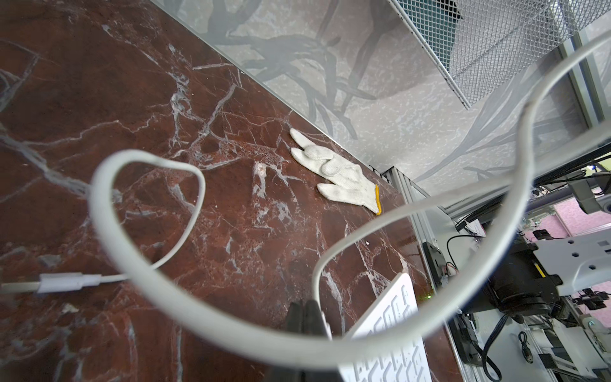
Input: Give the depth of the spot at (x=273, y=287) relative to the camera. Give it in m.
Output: 0.201 m
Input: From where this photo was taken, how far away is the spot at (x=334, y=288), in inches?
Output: 9.7 in
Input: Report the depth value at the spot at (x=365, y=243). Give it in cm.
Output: 33.6 cm
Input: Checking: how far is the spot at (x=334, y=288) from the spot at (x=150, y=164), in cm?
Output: 21.9 cm
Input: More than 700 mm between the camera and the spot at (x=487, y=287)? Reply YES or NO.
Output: NO
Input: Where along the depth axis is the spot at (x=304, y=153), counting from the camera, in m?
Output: 0.341 m
